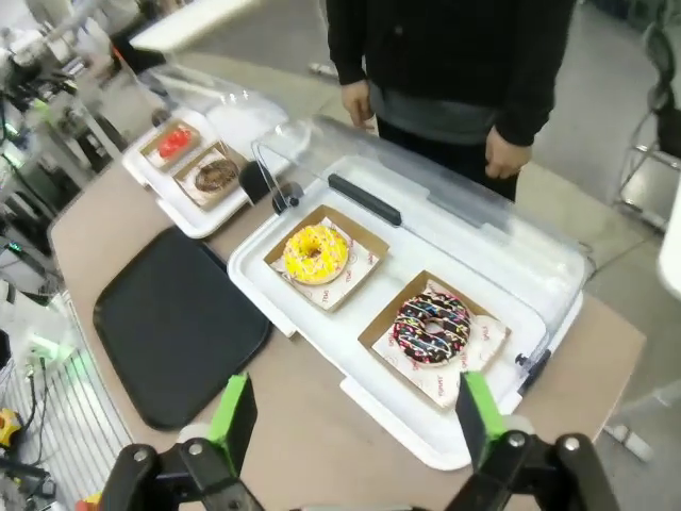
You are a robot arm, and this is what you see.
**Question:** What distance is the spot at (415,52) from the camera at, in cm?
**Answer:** 60.0 cm

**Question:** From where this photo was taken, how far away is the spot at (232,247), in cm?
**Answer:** 63.1 cm

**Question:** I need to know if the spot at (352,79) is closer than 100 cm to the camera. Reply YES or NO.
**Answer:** YES

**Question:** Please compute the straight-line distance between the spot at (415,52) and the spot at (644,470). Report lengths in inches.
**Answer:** 53.3 in

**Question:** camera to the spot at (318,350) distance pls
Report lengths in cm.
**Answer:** 47.8 cm

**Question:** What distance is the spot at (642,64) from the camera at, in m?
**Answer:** 1.847 m

